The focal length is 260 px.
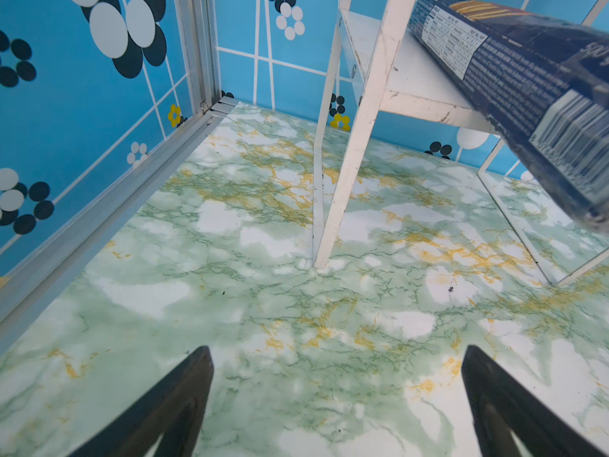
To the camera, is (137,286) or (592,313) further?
(592,313)

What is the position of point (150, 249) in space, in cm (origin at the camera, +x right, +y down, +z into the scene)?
(-13.2, 1.6, 24.3)

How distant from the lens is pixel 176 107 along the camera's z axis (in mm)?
420

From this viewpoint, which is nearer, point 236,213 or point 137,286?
point 137,286

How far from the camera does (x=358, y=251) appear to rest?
0.27m

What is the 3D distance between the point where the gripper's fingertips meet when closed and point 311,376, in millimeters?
111

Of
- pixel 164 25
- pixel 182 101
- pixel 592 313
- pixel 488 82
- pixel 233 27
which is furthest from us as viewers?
pixel 182 101

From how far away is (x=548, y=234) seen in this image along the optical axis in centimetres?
32.9

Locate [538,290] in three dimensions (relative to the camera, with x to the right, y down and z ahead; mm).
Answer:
(266, 67, 263)

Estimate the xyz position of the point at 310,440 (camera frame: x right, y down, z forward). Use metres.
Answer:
(0.005, 0.125, 0.171)

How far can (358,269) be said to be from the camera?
10.03 inches

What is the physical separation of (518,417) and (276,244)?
21.6cm

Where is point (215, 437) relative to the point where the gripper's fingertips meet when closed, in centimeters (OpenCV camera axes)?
(-6.3, 7.1, 7.2)

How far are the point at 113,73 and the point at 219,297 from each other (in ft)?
0.88

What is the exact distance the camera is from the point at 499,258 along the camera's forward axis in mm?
288

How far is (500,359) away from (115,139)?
1.524 feet

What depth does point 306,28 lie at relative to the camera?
37.5 centimetres

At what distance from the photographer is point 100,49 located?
283 mm

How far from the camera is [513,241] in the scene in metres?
0.31

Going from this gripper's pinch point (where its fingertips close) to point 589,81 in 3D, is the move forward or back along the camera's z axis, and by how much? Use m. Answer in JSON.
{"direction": "back", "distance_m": 0.020}

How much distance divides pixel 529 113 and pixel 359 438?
0.656 feet

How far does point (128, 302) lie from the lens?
212mm

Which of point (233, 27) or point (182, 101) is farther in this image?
point (182, 101)

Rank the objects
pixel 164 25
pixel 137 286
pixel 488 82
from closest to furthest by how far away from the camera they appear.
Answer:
pixel 488 82
pixel 137 286
pixel 164 25

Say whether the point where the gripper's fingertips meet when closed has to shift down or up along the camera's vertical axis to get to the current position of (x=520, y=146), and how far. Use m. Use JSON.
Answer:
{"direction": "up", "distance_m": 0.079}

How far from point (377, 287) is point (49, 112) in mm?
337

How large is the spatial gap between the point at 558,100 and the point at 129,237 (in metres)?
0.30
